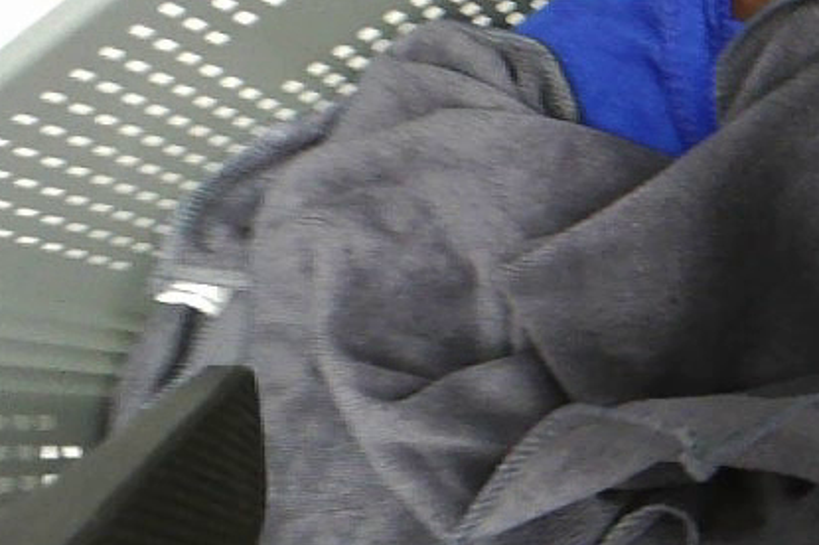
### How much further along its pointing direction must the tool tip go to reach the level of the cloths @ column 614, row 237? In mm, please.
Approximately 121 mm.

